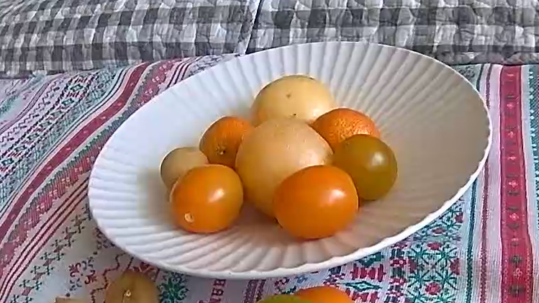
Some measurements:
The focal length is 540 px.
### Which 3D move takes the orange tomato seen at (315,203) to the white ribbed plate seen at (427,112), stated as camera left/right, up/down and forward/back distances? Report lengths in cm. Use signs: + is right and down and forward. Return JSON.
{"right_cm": 6.6, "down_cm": -5.1, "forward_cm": 6.2}

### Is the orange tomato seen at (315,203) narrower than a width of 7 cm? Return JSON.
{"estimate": true}

